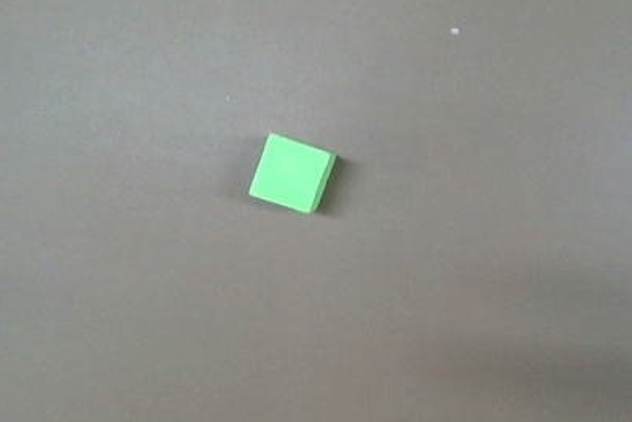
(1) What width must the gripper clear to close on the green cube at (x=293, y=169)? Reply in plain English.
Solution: Width-wise, the green cube at (x=293, y=169) comes in at 2.5 inches.
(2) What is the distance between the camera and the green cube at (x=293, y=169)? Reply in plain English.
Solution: Seen from the camera, the green cube at (x=293, y=169) lies at a depth of 22.3 inches.
